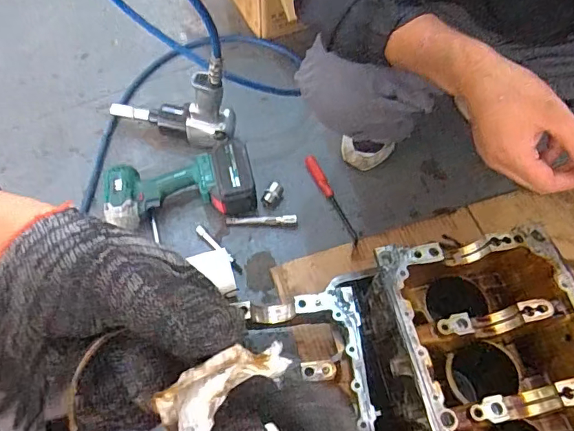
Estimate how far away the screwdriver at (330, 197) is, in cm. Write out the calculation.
Edges: (307, 156), (357, 244)
Actual size across the view ≈ 18.6 cm
Size in pixels = √((357 − 307)² + (244 − 156)²) = 101 px
Focal length ≈ 480 px
Depth = focal length × actual size ÷ size in pixels = 480 × 18.6 ÷ 101 = 88.4 cm
